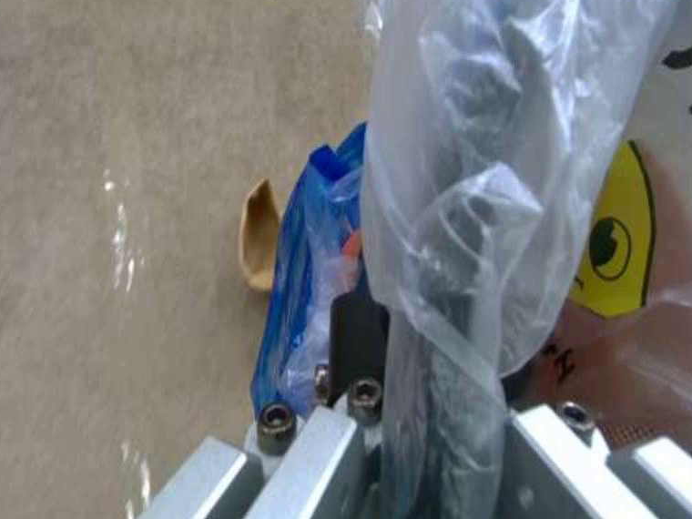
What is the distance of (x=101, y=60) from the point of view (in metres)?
0.574

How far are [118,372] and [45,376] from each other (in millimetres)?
63

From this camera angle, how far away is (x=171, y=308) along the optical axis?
0.470 metres

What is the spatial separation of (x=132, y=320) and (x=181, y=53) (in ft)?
0.980

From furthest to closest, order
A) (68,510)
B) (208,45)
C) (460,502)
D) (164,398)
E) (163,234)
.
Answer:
(208,45), (163,234), (164,398), (68,510), (460,502)

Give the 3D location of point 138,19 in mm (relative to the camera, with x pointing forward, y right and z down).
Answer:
(619, -284, -247)

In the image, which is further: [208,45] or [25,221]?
[208,45]

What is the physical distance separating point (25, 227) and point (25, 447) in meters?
0.177

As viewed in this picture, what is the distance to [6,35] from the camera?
0.554m

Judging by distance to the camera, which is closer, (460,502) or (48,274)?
(460,502)

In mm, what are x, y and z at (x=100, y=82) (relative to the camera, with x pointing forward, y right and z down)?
(560, -306, -165)

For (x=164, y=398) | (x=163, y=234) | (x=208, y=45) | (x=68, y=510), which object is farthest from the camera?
(x=208, y=45)

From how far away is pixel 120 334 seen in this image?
447 mm

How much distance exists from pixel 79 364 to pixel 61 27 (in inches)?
13.99

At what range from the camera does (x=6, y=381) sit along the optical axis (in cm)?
40.5

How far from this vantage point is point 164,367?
44.5 cm

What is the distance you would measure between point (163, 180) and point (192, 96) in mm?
108

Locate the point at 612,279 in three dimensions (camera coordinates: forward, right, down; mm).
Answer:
(226, 137, 8)

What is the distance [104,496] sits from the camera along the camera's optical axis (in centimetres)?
38.8

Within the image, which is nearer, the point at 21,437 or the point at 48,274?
the point at 21,437

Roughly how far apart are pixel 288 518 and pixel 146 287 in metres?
0.453

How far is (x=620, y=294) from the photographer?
0.224 m

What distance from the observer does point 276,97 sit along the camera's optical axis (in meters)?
0.618
